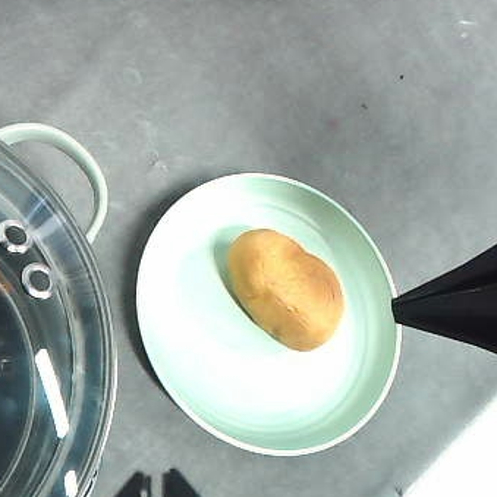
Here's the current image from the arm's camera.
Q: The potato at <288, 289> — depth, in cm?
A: Looks like 45.5cm.
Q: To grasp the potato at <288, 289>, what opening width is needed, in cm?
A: Around 6.0cm, I'd say.
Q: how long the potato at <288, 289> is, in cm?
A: Probably 9.2cm.
